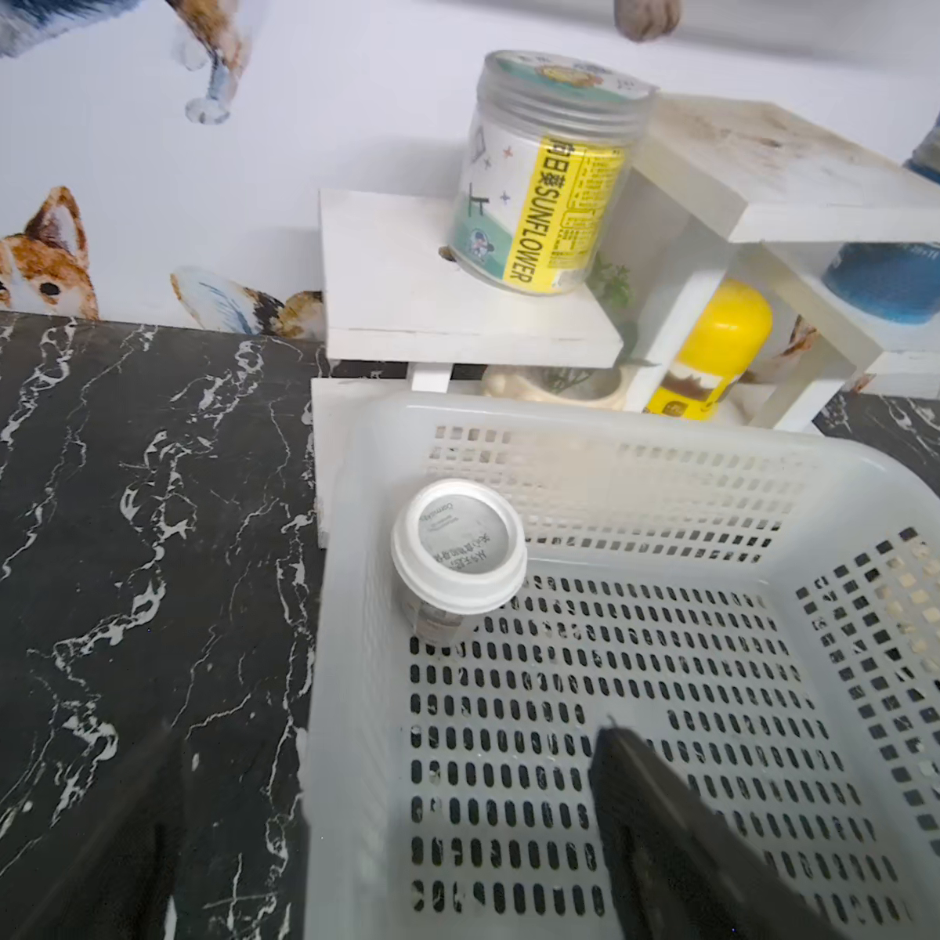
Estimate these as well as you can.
Euclidean distance to the yellow-labelled jar near (732, 330) from fingertips: 377mm
depth at the white slotted basket near (764, 605): 364mm
the white tiered stand near (779, 190) ahead of fingertips along the tool axis: 191mm
left/right shift for the white tiered stand near (779, 190): 168mm to the right
lateral gap from the gripper to the white slotted basket near (764, 605): 256mm to the right
